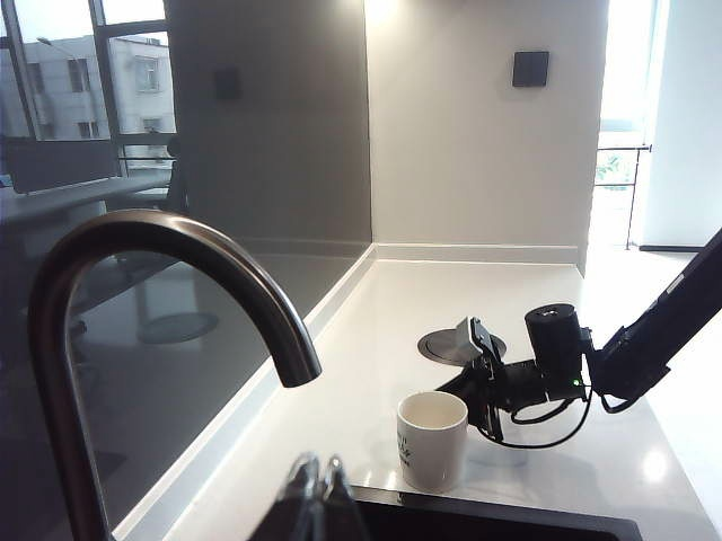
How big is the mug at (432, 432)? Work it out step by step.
Physical size ≈ 12.0 cm
Opposite edges: (432, 391), (432, 491)
Size in pixels = 491 − 391 = 100 px
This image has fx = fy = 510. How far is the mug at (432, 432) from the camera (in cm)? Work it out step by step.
Distance = focal length × physical size / size in pixels = 510 × 12.0 / 100 = 61.2 cm
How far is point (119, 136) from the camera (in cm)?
54.5
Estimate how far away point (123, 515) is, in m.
0.549
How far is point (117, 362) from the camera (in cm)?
54.1
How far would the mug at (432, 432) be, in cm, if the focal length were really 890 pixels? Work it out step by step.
Distance = focal length × physical size / size in pixels = 890 × 12.0 / 100 = 106.8 cm
